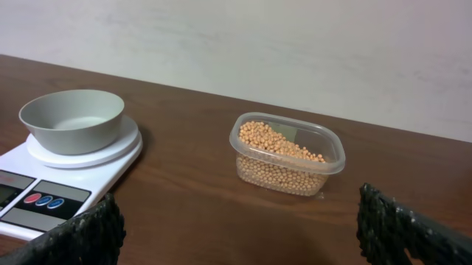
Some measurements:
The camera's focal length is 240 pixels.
Check the distance from my fingertips to the scale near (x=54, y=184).
=> about 284 millimetres
side-to-side offset of the bowl near (x=71, y=118) from fingertips
=> left: 249 millimetres
Depth reading at the bowl near (x=71, y=118)?
=> about 360 millimetres
